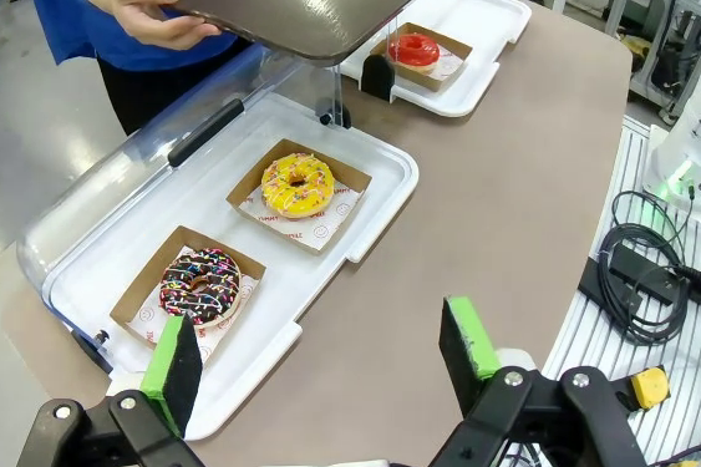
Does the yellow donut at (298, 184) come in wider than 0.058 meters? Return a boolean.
true

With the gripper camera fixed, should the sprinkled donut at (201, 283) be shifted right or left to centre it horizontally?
right

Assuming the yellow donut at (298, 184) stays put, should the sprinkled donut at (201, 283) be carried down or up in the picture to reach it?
up

